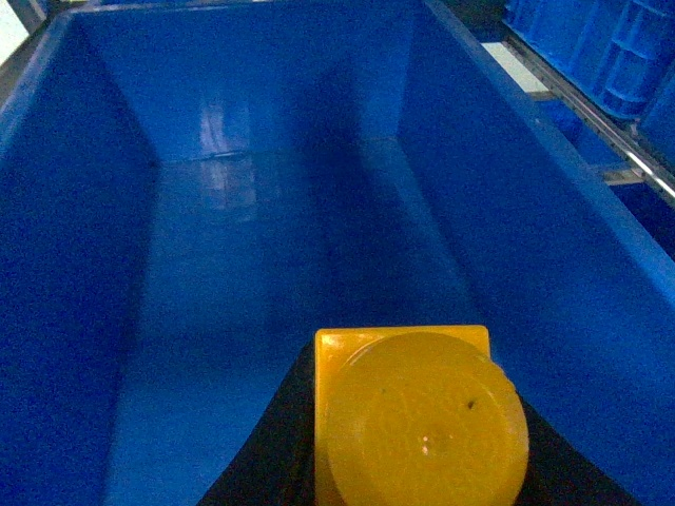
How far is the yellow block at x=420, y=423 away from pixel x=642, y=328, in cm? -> Roughly 19.2 centimeters in a straight line.
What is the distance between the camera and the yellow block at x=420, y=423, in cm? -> I'd estimate 6.3 centimeters.
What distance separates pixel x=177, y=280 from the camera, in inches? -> 16.0 inches, roughly.
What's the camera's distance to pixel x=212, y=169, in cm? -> That's 50.9 centimeters.
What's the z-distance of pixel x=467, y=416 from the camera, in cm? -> 6.3 centimeters.
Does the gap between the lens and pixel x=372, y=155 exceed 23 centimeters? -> Yes.
